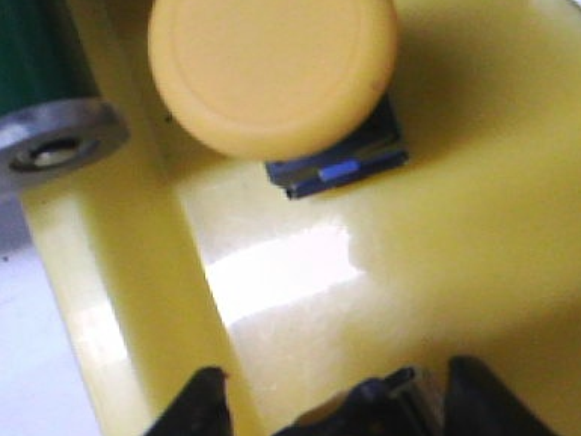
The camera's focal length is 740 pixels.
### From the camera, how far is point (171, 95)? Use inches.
Somewhere near 4.5 in.

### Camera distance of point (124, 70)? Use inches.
About 7.7 in from the camera.

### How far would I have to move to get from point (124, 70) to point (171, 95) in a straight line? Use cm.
I'd say 8.6 cm.

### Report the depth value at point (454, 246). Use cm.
Approximately 17.8 cm.

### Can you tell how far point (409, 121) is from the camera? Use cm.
I'd estimate 18.2 cm.

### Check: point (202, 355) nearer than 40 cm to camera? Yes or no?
yes

